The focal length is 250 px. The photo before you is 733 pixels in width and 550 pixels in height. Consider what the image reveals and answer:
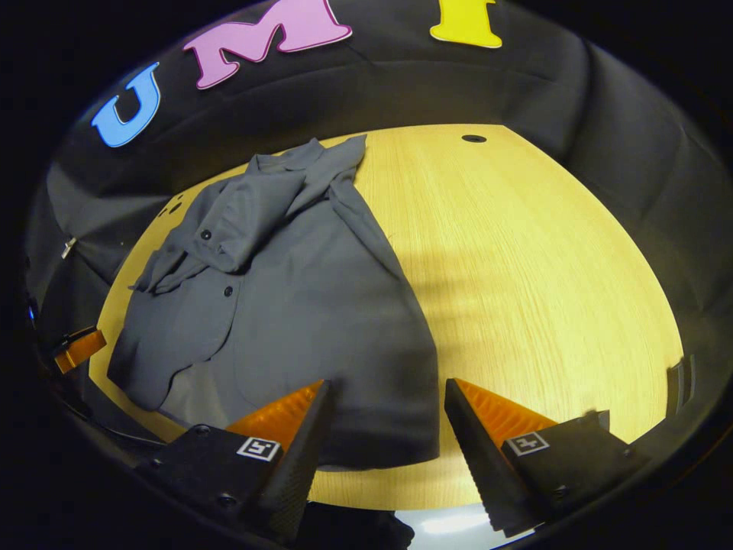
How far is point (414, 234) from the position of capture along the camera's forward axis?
26.3 centimetres

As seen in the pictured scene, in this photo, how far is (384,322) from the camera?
0.198 metres

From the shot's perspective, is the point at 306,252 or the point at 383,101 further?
the point at 383,101

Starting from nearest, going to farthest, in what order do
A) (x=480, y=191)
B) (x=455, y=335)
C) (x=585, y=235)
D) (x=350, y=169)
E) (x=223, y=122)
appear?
1. (x=455, y=335)
2. (x=585, y=235)
3. (x=480, y=191)
4. (x=350, y=169)
5. (x=223, y=122)

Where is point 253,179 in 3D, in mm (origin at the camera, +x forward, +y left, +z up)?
(297, 162, 154)

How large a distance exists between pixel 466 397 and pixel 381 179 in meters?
0.350

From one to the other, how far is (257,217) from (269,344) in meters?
0.177

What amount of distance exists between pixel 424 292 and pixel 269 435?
17.7 cm

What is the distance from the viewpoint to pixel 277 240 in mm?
307

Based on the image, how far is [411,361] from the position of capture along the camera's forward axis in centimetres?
17.3

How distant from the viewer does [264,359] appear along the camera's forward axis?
0.198 metres

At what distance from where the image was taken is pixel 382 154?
1.391ft

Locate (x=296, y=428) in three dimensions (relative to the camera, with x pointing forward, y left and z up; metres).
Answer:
(0.087, 0.033, -0.077)

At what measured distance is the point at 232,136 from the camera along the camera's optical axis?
48.6 centimetres

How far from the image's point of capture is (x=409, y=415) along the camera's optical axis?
146 mm

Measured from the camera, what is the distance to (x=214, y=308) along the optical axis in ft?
0.838

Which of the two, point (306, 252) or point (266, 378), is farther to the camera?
point (306, 252)

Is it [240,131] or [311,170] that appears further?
[240,131]

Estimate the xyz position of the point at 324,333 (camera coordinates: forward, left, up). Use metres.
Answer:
(0.202, 0.037, -0.057)

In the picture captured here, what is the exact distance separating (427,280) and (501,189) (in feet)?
0.671

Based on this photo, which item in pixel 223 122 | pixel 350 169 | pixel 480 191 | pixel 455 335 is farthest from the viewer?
pixel 223 122

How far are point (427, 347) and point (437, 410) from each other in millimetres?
57

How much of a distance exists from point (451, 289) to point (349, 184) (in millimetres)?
227
